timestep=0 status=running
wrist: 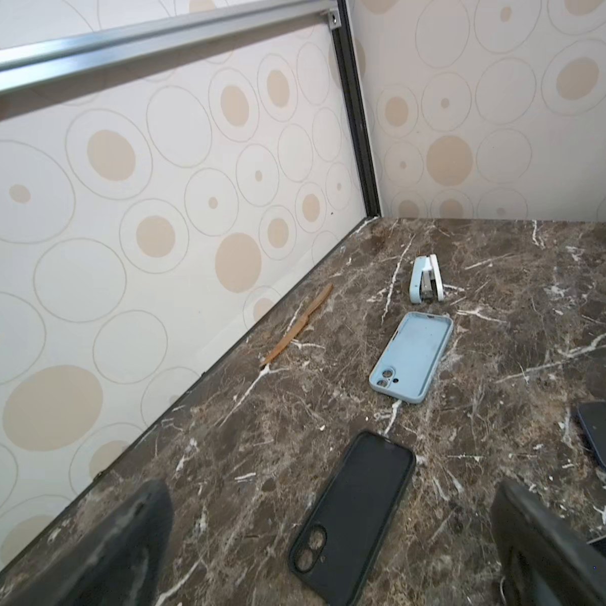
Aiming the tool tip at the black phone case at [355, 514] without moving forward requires 2.6 cm right and 23.7 cm down.
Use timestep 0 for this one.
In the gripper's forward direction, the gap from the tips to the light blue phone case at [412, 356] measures 32.7 cm.
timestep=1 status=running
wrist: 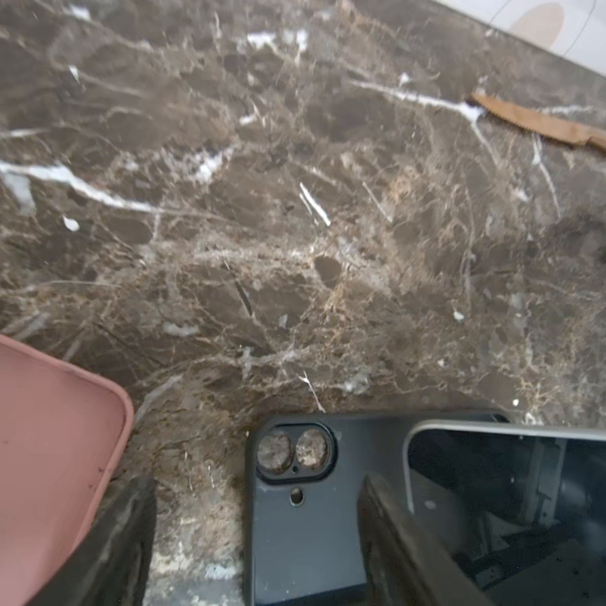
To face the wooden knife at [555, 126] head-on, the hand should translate 24.4 cm right and 8.3 cm up.
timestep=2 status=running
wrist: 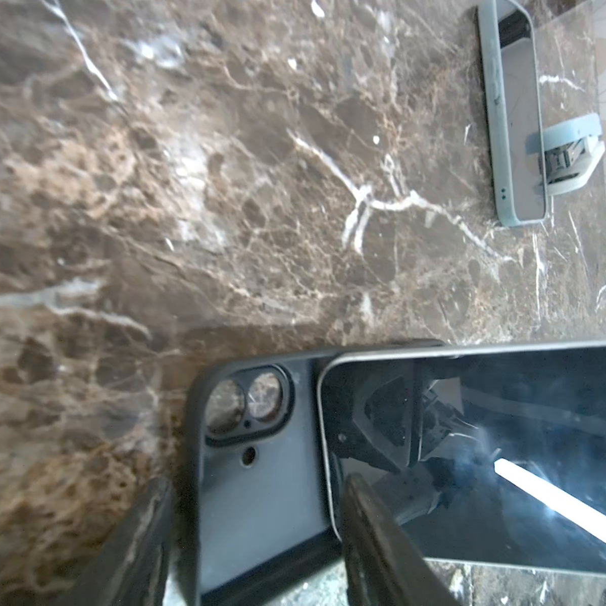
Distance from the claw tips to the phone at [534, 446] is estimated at 9.1 cm.
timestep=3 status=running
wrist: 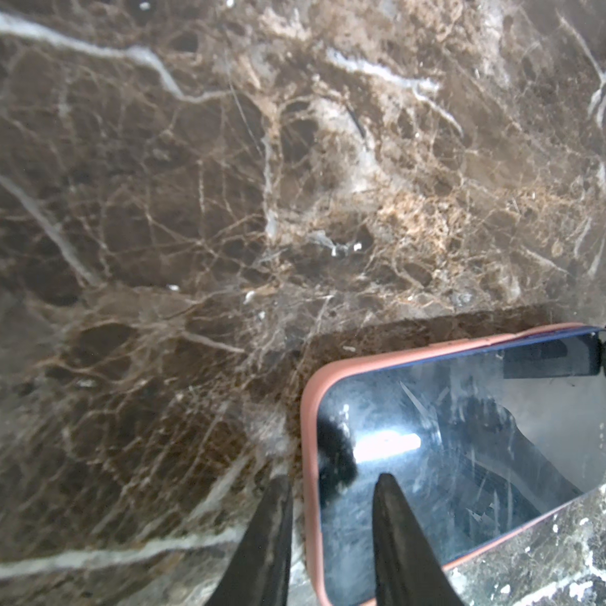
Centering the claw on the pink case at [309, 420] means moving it 0.5 cm left and 1.6 cm up.
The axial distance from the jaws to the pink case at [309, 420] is 1.2 cm.
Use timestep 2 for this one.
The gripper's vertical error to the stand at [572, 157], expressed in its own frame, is 6.2 cm up.
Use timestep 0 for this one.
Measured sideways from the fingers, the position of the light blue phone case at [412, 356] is 11.7 cm right.
